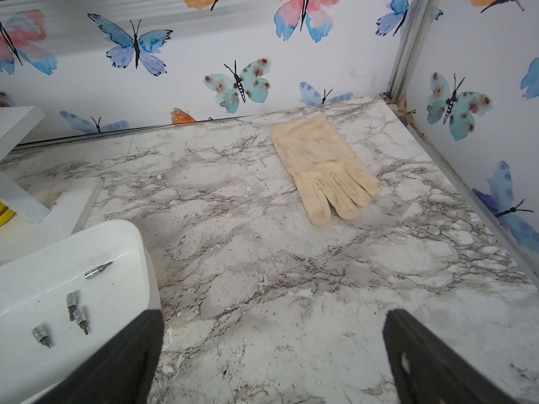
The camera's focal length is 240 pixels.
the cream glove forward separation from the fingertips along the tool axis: 32.1 cm
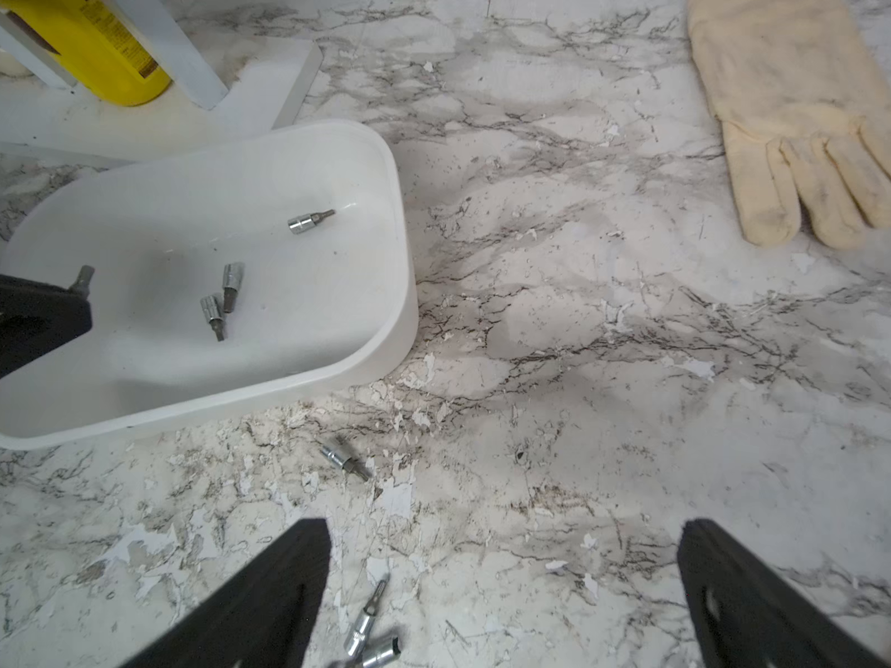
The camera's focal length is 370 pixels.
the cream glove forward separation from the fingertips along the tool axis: 24.2 cm
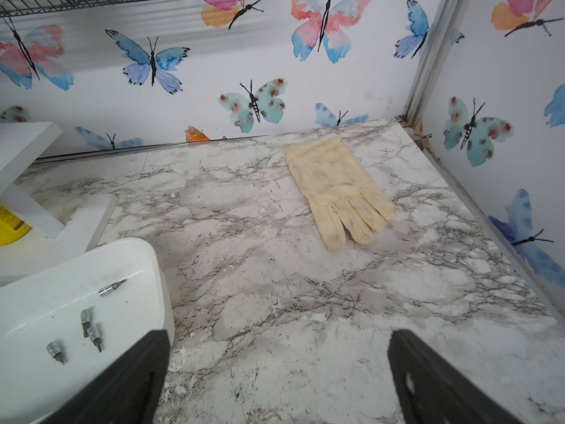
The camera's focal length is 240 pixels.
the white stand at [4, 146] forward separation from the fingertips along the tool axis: 22.9 cm
